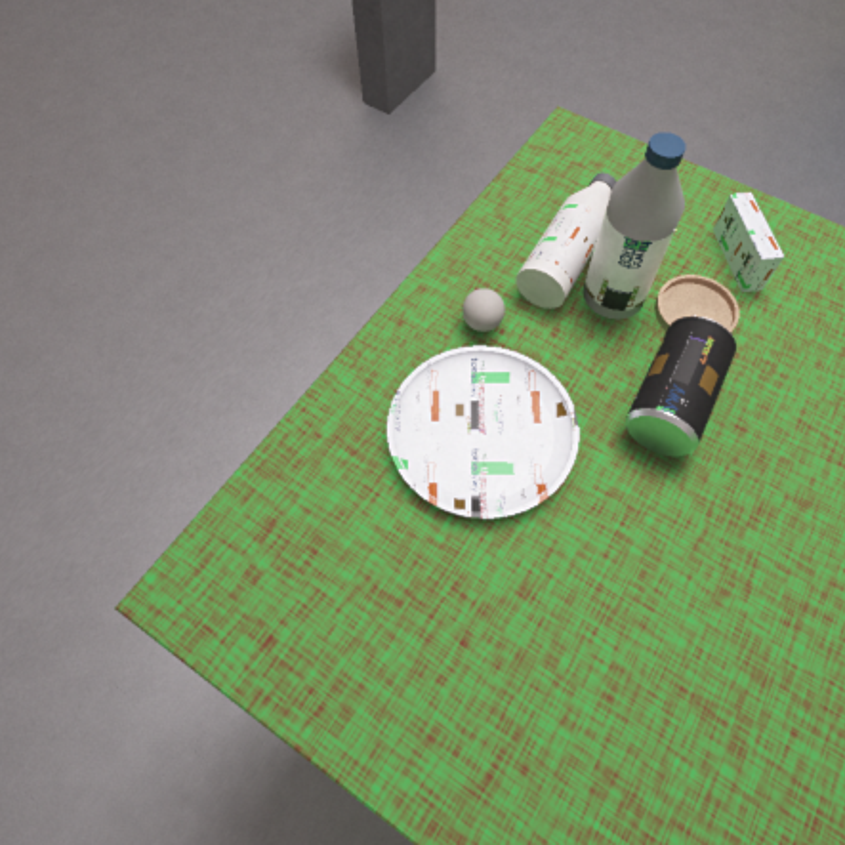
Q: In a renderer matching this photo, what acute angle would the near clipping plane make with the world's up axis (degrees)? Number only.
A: 63
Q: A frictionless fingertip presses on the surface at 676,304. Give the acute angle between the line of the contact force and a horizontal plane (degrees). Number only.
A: 89
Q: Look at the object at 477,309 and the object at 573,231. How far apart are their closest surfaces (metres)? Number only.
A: 0.028
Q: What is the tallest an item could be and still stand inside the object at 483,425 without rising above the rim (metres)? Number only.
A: 0.011
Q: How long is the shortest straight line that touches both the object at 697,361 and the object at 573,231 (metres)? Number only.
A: 0.103
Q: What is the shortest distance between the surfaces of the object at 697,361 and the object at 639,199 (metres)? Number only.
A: 0.043
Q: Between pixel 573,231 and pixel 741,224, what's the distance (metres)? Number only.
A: 0.181
